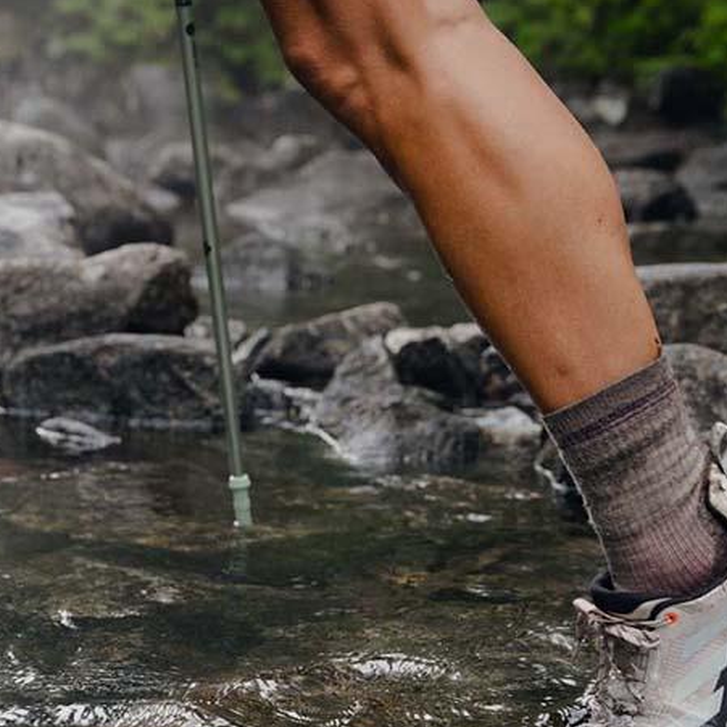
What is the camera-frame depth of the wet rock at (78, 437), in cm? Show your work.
Opposite edges: (38, 424), (118, 445)
True size across the view ≈ 28.8 cm
Apparent size = √((118 − 38)² + (445 − 424)²) = 83 px
Focal length ≈ 1600 px
Distance from the camera = focal length × true size ÷ apparent size = 1600 × 28.8 ÷ 83 = 555.2 cm
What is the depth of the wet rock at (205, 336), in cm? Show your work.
Opposite edges: (185, 329), (246, 337)
True size across the view ≈ 29.4 cm
Apparent size = √((246 − 185)² + (337 − 329)²) = 62 px
Distance from the camera = focal length × true size ÷ apparent size = 1600 × 29.4 ÷ 62 = 758.7 cm
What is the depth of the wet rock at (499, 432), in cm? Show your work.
Opposite edges: (476, 428), (540, 425)
True size across the view ≈ 22.2 cm
Apparent size = √((540 − 476)² + (428 − 425)²) = 64 px
Distance from the camera = focal length × true size ÷ apparent size = 1600 × 22.2 ÷ 64 = 555.0 cm
